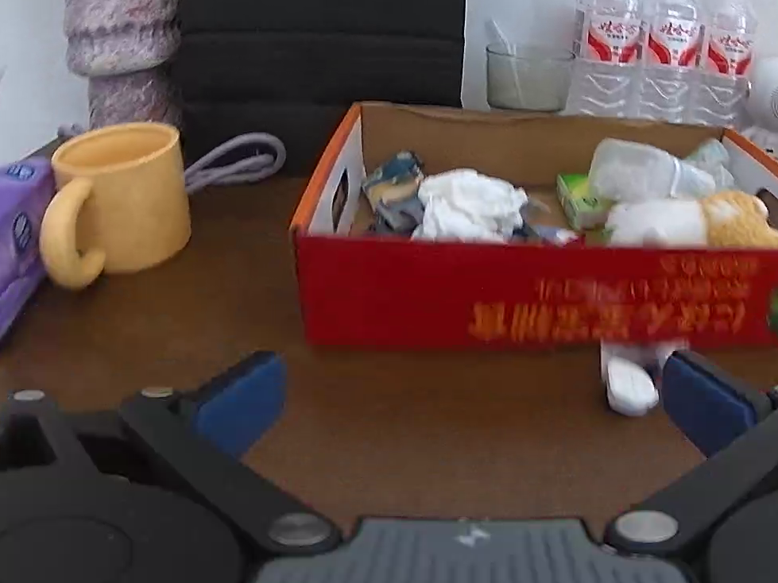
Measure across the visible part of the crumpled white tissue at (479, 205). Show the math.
True size ≈ 6.7 cm
Endpoints: (421, 204), (523, 207)
Size in pixels = √((523 − 421)² + (207 − 204)²) = 102 px
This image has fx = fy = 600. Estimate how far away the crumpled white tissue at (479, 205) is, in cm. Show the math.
Depth = focal length × true size ÷ size in pixels = 600 × 6.7 ÷ 102 = 39.4 cm
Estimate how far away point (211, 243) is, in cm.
39.7
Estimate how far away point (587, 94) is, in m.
0.56
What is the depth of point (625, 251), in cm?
28.3
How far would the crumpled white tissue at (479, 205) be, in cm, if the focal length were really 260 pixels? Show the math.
Depth = focal length × true size ÷ size in pixels = 260 × 6.7 ÷ 102 = 17.1 cm
